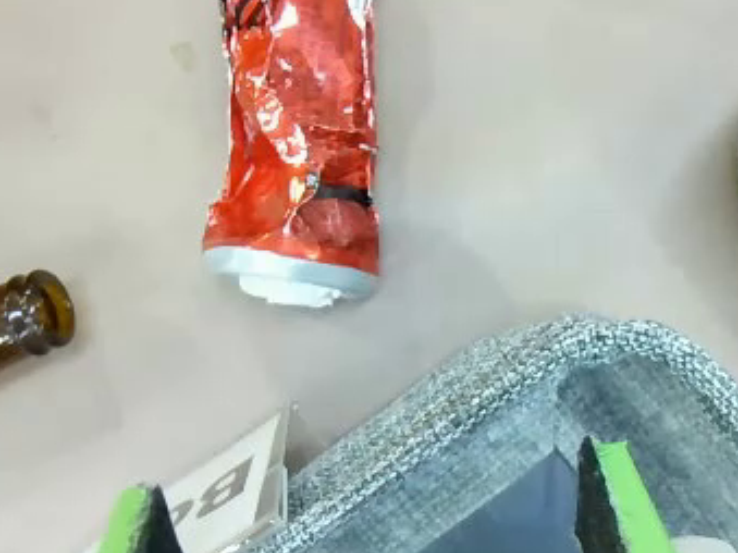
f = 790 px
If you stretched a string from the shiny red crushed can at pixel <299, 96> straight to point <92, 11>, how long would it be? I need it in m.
Around 0.114 m
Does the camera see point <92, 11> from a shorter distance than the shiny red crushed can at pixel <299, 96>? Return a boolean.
False
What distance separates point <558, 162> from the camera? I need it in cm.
Around 25.0 cm
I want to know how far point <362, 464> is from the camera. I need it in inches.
Around 6.9 in
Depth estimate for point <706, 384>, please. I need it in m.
Around 0.160 m
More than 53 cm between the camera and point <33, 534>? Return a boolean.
False
